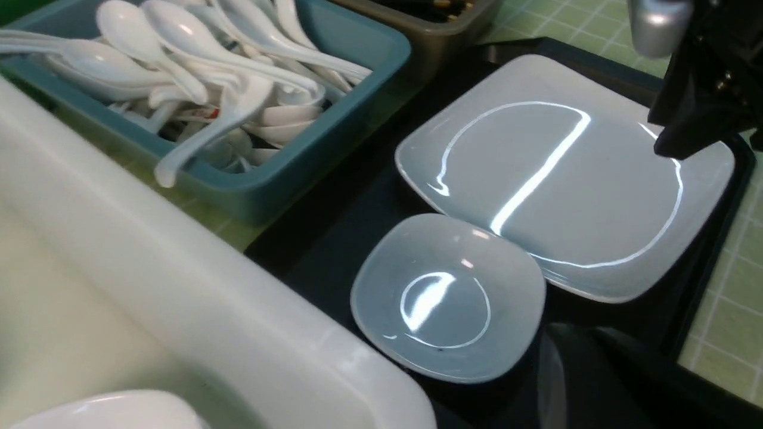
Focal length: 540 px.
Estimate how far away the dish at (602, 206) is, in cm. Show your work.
Real span ≈ 24.6 cm
Edge pixels: (436, 115), (691, 240)
Apparent span = sqrt((691 - 436)^2 + (240 - 115)^2) = 284 px
Distance = focal length * real span / apparent span = 540 * 24.6 / 284 = 46.8 cm
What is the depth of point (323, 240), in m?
0.440
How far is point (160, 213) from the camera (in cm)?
27.4
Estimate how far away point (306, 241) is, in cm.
43.9
